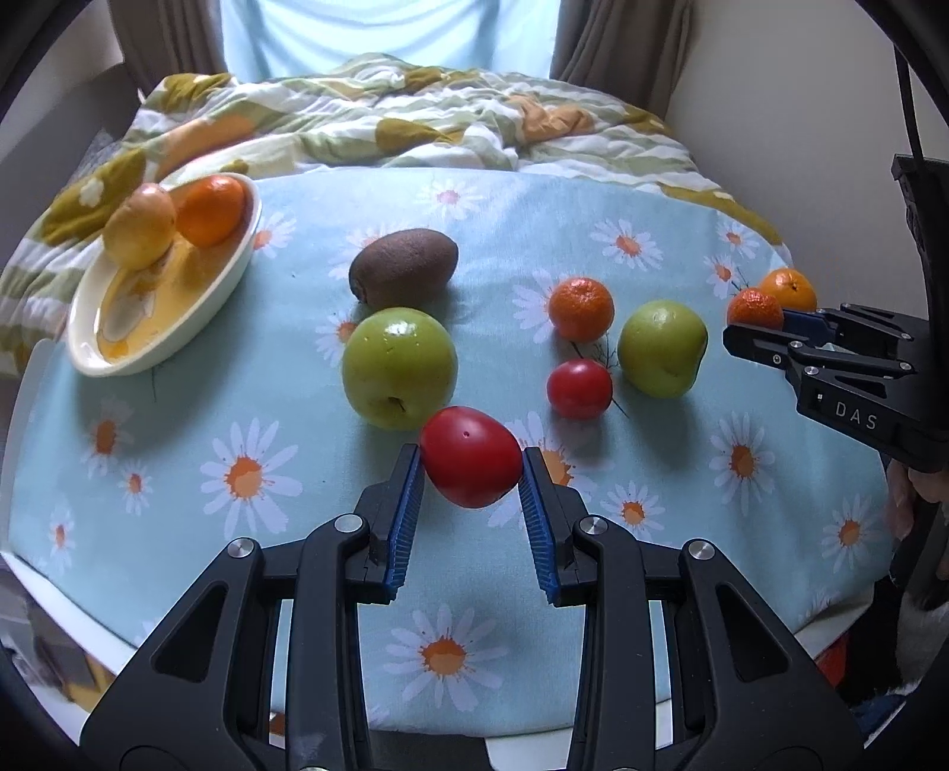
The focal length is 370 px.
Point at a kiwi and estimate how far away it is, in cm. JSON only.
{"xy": [404, 267], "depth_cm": 18.6}
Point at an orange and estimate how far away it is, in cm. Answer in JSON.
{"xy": [211, 209], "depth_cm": 19.5}
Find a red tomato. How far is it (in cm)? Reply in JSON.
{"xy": [470, 455], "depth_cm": 10.3}
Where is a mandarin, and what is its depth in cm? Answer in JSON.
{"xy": [580, 309], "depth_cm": 18.6}
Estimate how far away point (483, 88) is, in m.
0.776
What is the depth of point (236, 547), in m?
0.061
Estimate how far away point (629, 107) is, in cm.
83.2
